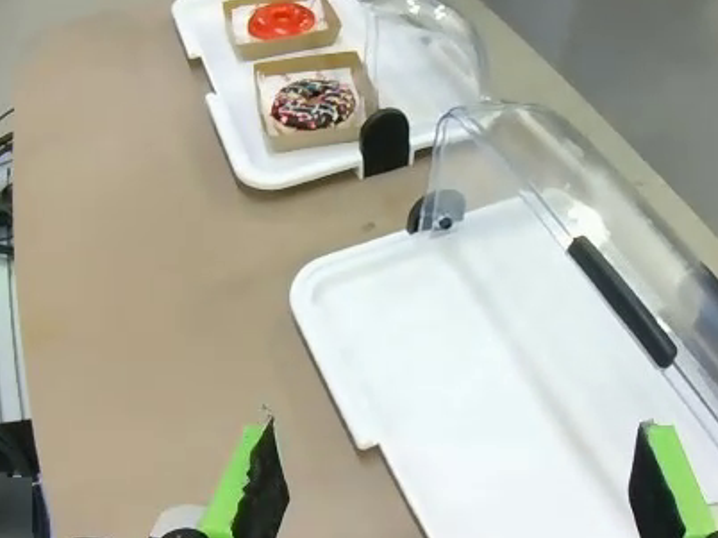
Q: The spot at 679,31 is how far from the camera?
A. 994.6 cm
B. 133.2 cm
C. 260.3 cm
D. 508.8 cm
A: C
Q: The spot at 658,360 or the spot at 433,111: which one is farther away from the camera?
A. the spot at 658,360
B. the spot at 433,111
A: B
Q: ok so the spot at 36,417 and the spot at 199,186, which one is further away from the camera in this shot
A. the spot at 199,186
B. the spot at 36,417
A: A
Q: I want to know how far the spot at 640,4 is from the camera.
A. 273.8 cm
B. 422.4 cm
C. 651.6 cm
A: A
Q: what depth is the spot at 363,479 at
A. 25.8 cm
B. 48.0 cm
A: B
